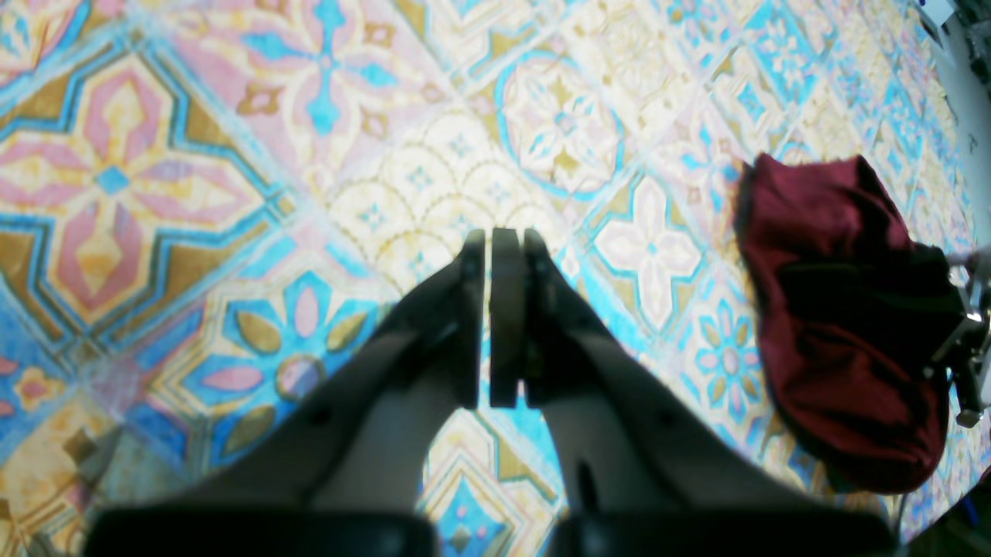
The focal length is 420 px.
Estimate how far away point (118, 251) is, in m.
0.14
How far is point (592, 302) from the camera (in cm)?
22.0
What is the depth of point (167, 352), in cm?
13.6
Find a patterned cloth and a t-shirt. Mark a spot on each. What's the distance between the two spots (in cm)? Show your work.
Patterned cloth: pixel (232, 155), depth ~ 15.6 cm
T-shirt: pixel (837, 310), depth ~ 29.2 cm
Gap across the image ~ 34.0 cm
Depth gap = 29.2 - 15.6 = 13.6 cm
Straight-line distance = sqrt(gap across the image**2 + depth gap**2) = sqrt(34.0**2 + 13.6**2) = 36.6 cm
